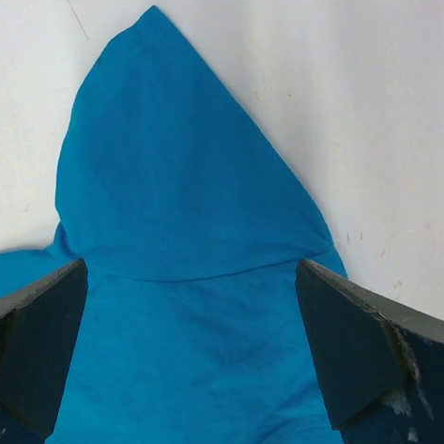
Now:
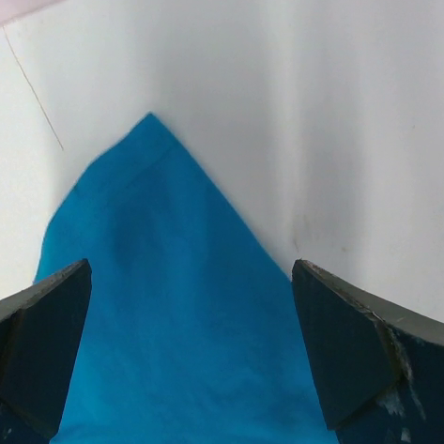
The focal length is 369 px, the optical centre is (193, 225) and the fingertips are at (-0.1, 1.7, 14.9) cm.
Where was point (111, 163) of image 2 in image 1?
[123, 42]
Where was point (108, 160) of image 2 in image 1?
[121, 40]
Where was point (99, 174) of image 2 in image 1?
[114, 49]
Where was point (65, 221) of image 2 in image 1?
[90, 85]
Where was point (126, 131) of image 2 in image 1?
[135, 19]
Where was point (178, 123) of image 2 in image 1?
[174, 12]
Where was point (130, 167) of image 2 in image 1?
[138, 44]
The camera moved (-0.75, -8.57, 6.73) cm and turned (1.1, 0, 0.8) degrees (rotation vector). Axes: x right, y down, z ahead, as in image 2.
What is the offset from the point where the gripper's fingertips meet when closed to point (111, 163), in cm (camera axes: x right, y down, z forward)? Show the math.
Match in image 1: (123, 42)
Lens distortion: small
Corrected for the turn = (123, 42) rotated by (-1.1, 0, -0.8) degrees = (121, 52)
Parallax in y = 52 - 163 = -111 px
Pixels from centre = 52 - 225 = -173 px
Depth = (focal length · move down - pixels from centre · move ahead) / parallax = (369 · (-8.57) - (-173) · 6.73) / (-111) = (-3162.33 - (-1164.29)) / (-111) = -1998.04 / (-111) = 18.0 cm
Right of the camera = (x - centre x) · depth / focal length = (111 - 193) · 18.0 / 369 = -4.0 cm
Down from the camera = (y - centre y) · depth / focal length = (163 - 225) · 18.0 / 369 = -3.0 cm
From the fingertips = (right, down, depth) - fingertips = (-4.0, -3.0, 18.0) - (-0.1, 1.7, 14.9) = (-3.9, -4.7, 3.1) cm
Between the fingers? no
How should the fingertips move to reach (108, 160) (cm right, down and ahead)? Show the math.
Match in image 1: (121, 40)
Lens distortion: small
Corrected for the turn = (121, 40) rotated by (-1.1, 0, -0.8) degrees = (119, 50)
Parallax in y = 50 - 160 = -110 px
Pixels from centre = 50 - 225 = -175 px
Depth = (focal length · move down - pixels from centre · move ahead) / parallax = (369 · (-8.57) - (-175) · 6.73) / (-110) = (-3162.33 - (-1177.75)) / (-110) = -1984.58 / (-110) = 18.0 cm
Right of the camera = (x - centre x) · depth / focal length = (108 - 193) · 18.0 / 369 = -4.1 cm
Down from the camera = (y - centre y) · depth / focal length = (160 - 225) · 18.0 / 369 = -3.2 cm
From the fingertips = (right, down, depth) - fingertips = (-4.1, -3.2, 18.0) - (-0.1, 1.7, 14.9) = (-4.0, -4.9, 3.1) cm
Between the fingers? no
